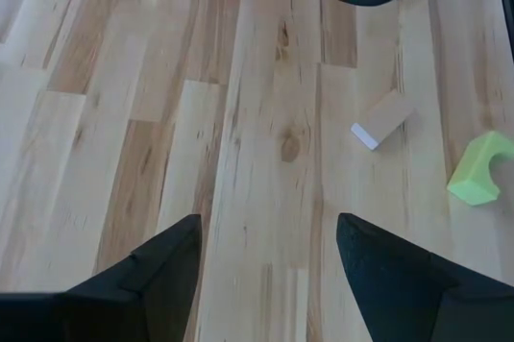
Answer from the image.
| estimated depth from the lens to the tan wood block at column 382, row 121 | 299 mm. |
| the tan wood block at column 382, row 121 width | 29 mm. |
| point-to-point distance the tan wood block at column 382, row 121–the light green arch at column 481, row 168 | 94 mm. |
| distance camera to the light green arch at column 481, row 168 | 275 mm. |
